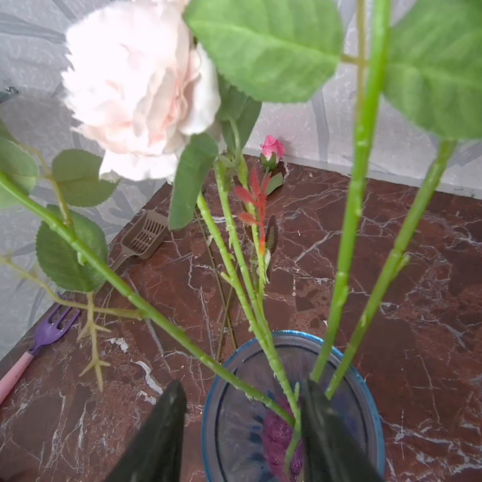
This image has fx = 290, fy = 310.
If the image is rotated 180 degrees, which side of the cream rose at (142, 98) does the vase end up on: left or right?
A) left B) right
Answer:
A
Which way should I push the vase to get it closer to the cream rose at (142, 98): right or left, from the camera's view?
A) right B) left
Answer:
B
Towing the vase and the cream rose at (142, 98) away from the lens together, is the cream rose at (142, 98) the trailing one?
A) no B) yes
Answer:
B
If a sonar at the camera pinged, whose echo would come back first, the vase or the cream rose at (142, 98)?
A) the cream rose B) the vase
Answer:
A
